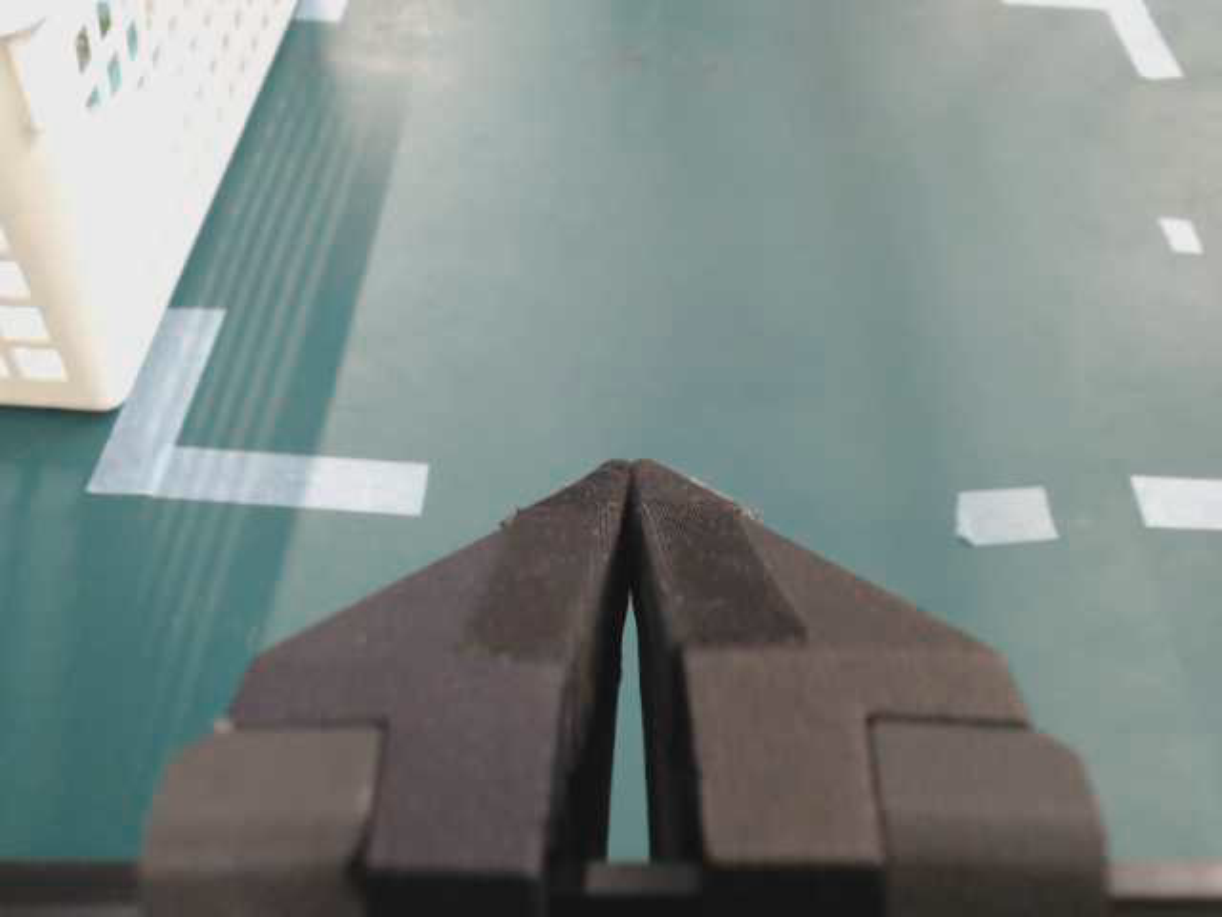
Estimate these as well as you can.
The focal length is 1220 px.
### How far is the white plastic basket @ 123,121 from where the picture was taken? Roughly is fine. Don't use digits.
two hundred ninety-six millimetres

